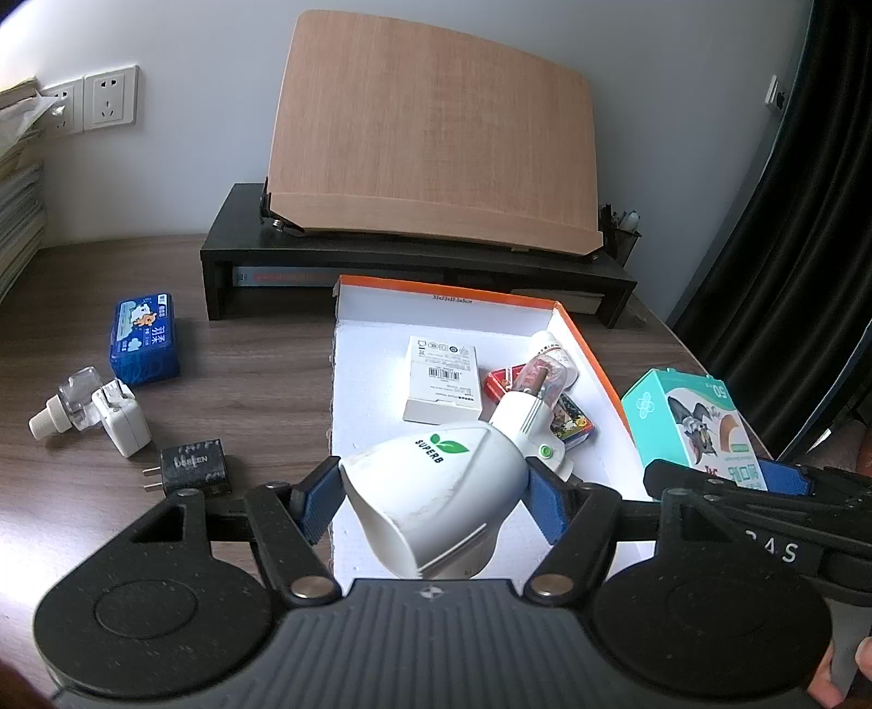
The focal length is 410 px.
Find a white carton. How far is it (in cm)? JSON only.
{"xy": [442, 379], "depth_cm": 31.8}
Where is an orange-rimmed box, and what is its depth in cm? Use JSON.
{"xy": [590, 362], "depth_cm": 35.6}
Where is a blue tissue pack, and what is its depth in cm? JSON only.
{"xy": [144, 338], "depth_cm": 26.6}
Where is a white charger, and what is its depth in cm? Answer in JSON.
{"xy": [122, 420], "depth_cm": 20.6}
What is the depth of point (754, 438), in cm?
41.0
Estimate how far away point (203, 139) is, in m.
0.397
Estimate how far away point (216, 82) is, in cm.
35.3
